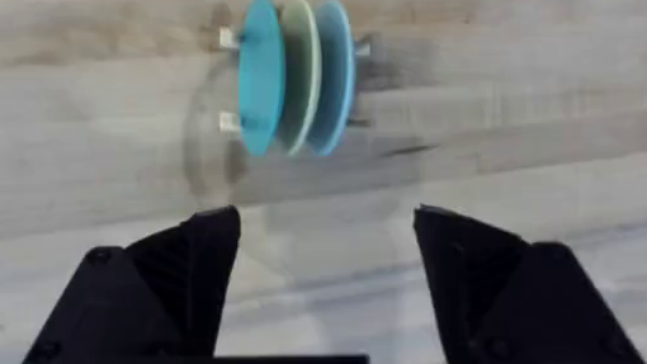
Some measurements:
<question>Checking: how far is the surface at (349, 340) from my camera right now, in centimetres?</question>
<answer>Around 45.4 cm.</answer>
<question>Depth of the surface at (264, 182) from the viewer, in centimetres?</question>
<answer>I'd estimate 41.6 cm.</answer>
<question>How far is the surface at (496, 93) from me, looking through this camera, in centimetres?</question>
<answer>44.8 cm from the camera.</answer>
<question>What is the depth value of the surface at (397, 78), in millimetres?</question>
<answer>Maybe 426 mm.</answer>
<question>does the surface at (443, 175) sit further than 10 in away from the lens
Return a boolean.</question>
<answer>True</answer>
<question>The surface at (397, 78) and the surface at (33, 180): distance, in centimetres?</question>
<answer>They're about 32.2 cm apart.</answer>
